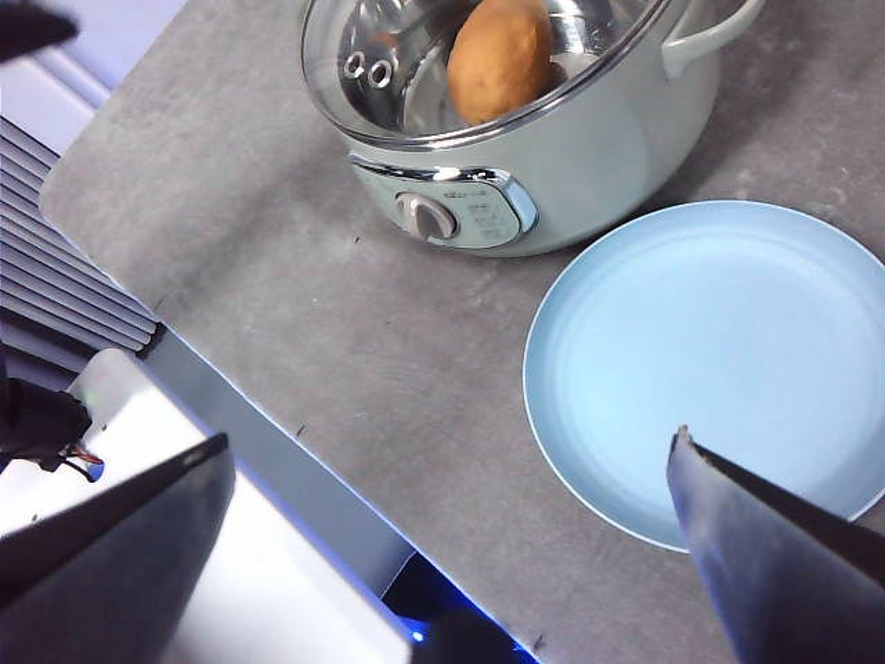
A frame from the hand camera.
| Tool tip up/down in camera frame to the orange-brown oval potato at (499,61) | up |
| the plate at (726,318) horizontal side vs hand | right |
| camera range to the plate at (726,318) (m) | 0.36 |
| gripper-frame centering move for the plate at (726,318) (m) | 0.16 to the right, 0.05 down |
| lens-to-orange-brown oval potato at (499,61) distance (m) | 0.38 |
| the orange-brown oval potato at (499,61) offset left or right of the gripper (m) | 0.03 to the right |
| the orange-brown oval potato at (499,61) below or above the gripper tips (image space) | above |
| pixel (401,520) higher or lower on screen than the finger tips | lower |
